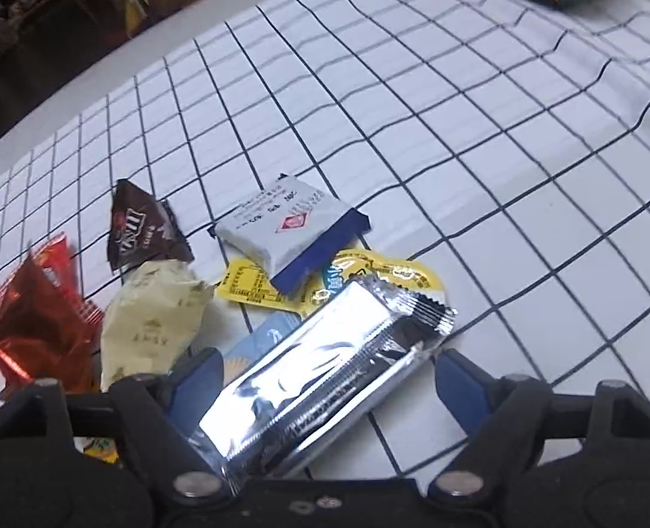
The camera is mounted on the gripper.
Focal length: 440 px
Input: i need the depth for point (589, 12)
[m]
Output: 0.296 m, roughly.
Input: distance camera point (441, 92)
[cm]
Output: It's roughly 28.7 cm from the lens.
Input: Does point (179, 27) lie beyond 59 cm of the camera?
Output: no
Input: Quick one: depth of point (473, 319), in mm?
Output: About 208 mm from the camera.
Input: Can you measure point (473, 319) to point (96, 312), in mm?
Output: Estimated: 230 mm.
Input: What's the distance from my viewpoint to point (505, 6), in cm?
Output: Depth: 31.7 cm.
